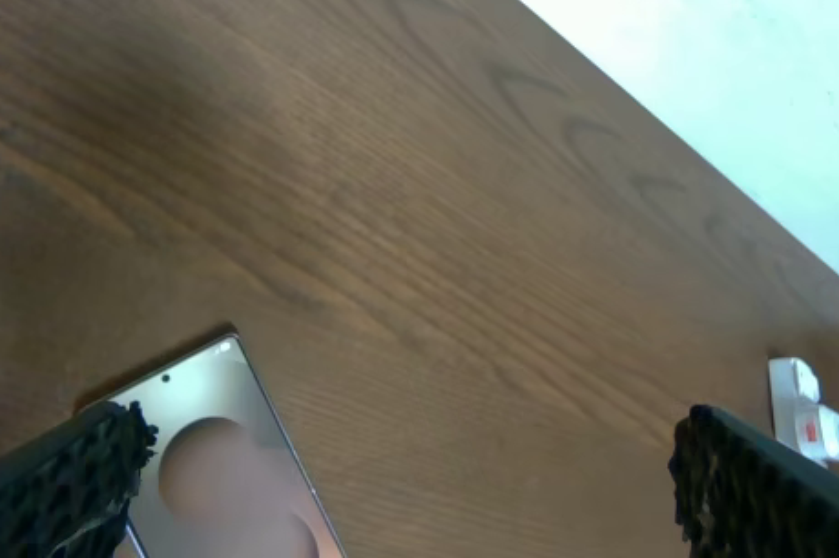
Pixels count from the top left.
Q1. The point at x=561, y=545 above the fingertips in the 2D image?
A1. no

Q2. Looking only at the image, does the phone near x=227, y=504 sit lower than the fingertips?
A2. yes

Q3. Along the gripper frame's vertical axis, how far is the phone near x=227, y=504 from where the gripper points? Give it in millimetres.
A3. down: 156

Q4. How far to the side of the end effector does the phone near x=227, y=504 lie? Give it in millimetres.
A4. left: 83

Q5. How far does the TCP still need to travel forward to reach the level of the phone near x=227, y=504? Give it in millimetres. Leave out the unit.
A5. 113

